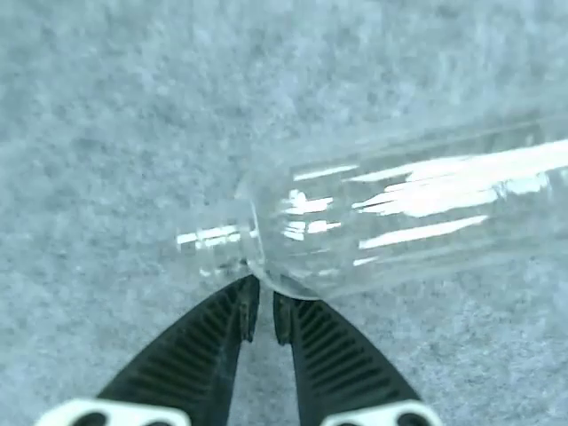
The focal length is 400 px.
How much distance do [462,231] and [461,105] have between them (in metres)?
0.040

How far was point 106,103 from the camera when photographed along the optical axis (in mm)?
110

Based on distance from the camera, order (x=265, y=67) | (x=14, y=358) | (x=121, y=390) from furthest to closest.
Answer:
1. (x=14, y=358)
2. (x=265, y=67)
3. (x=121, y=390)

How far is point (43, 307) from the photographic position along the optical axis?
129mm

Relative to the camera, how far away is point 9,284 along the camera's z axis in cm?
12.6

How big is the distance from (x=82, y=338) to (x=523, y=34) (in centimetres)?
16.5

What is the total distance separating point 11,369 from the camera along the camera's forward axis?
136 mm

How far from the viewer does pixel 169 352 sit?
9.2cm

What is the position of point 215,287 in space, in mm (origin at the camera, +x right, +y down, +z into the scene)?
(-26, 24, 131)

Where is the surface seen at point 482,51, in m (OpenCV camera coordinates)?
(0.053, -0.046, 0.112)

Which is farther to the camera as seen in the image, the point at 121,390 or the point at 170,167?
the point at 170,167

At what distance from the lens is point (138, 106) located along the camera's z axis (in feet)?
0.365

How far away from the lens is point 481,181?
125 millimetres

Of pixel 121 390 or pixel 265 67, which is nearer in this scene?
pixel 121 390

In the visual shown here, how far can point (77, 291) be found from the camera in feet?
0.421

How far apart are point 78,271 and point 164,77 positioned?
6.6 cm

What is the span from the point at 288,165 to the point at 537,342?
11.3 cm

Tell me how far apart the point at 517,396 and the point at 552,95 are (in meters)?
0.111

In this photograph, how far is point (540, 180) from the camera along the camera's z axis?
126mm

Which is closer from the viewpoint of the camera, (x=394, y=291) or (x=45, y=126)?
(x=45, y=126)

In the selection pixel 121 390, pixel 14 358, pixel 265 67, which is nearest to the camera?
pixel 121 390

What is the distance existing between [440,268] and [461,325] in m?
0.025

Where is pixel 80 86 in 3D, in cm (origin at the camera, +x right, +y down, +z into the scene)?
(-5.8, -3.4, 10.8)
